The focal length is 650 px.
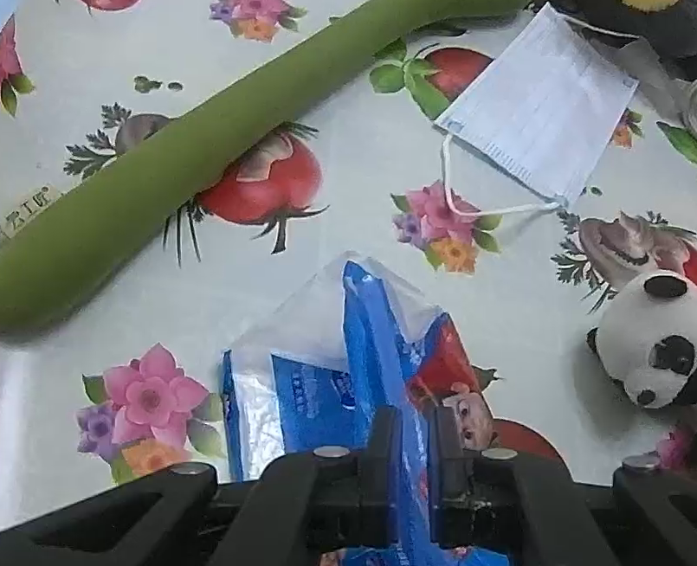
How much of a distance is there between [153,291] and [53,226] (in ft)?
0.168

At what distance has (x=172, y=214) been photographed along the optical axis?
0.910ft

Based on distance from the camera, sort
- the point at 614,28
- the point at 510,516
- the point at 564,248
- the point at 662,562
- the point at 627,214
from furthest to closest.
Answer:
the point at 614,28 > the point at 627,214 > the point at 564,248 > the point at 510,516 > the point at 662,562

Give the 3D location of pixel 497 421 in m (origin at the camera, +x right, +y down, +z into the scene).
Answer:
(0.064, 0.061, 0.274)

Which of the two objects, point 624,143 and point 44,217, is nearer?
point 44,217

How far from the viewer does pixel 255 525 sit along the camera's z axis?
0.080 metres

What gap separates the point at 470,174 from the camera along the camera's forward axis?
1.157 feet

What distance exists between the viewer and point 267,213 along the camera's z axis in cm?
30.0

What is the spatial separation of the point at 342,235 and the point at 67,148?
0.139 m

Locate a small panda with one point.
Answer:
(673, 356)

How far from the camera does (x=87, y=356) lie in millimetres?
241

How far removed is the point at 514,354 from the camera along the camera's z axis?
296 millimetres

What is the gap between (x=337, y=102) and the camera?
35.4cm

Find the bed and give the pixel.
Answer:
(325, 7)

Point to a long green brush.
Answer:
(242,110)

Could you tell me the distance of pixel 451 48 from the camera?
1.346 ft

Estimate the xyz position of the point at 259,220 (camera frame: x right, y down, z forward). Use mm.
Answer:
(-41, -29, 296)

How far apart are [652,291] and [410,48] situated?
226 millimetres

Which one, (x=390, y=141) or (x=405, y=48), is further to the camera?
(x=405, y=48)

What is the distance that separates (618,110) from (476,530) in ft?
1.331

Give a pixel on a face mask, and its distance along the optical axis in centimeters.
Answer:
(541, 117), 39.2 centimeters
